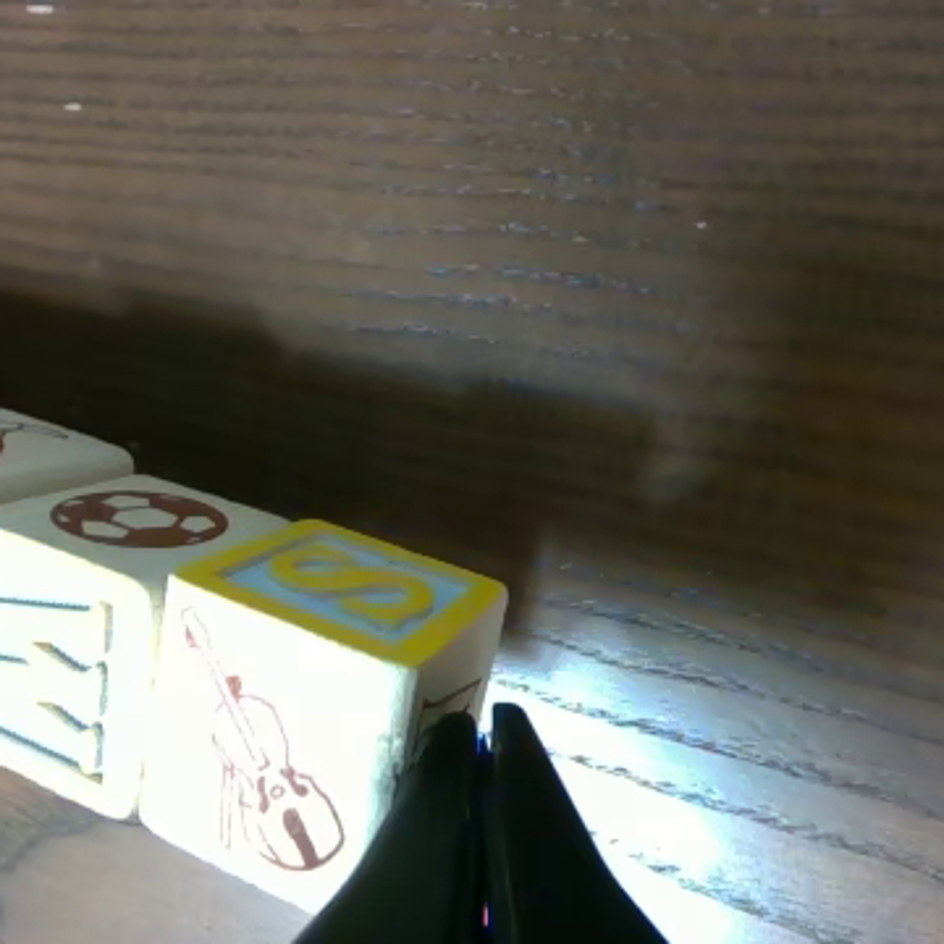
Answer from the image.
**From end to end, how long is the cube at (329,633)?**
3.9 centimetres

